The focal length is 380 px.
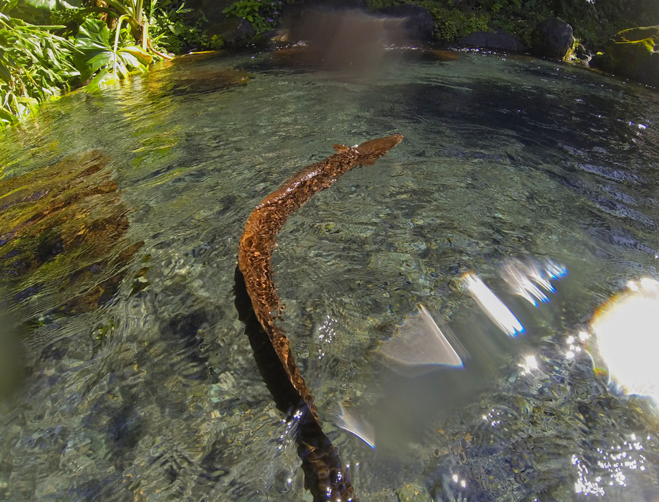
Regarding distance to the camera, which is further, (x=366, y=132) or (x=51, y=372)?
(x=366, y=132)

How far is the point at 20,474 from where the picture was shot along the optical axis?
4.86 ft

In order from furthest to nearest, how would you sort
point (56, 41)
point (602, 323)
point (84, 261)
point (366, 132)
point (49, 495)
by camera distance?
point (56, 41)
point (366, 132)
point (84, 261)
point (602, 323)
point (49, 495)

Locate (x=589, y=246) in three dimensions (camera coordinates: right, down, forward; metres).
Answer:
(1.98, -0.04, 2.87)

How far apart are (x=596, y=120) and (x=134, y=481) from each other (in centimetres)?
707

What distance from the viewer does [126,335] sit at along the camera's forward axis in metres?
2.10

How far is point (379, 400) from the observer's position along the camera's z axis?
1.78 m

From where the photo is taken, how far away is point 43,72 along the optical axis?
6.93m

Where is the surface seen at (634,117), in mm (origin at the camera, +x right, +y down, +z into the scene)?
(4905, -2143, 6039)

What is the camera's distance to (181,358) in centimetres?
198

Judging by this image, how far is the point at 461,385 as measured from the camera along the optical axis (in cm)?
186

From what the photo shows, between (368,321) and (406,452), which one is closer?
(406,452)

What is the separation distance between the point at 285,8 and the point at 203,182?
445 inches

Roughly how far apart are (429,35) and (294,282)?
38.9ft

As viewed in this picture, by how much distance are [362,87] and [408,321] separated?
5.76 m

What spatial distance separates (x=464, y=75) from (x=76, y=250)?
25.8ft

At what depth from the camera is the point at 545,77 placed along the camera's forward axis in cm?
822

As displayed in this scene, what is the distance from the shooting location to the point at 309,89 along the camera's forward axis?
668 cm

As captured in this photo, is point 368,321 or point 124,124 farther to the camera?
point 124,124

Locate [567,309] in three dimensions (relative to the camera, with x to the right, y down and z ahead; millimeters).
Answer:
(1451, 355, 2291)

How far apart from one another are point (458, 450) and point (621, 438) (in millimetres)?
693

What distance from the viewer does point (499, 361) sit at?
6.50ft

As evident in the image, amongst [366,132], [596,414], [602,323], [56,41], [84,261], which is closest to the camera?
[596,414]
